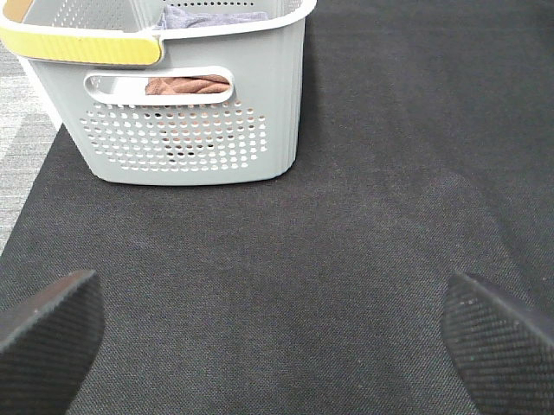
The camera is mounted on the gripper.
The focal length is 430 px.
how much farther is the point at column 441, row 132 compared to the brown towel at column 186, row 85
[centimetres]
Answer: Approximately 7.7 centimeters.
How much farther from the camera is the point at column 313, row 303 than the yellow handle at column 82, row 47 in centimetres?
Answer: Approximately 5.4 centimeters.
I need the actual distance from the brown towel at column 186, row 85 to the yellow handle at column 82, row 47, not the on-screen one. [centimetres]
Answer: Approximately 10.9 centimeters.
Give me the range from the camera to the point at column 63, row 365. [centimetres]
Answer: Approximately 9.0 centimeters.
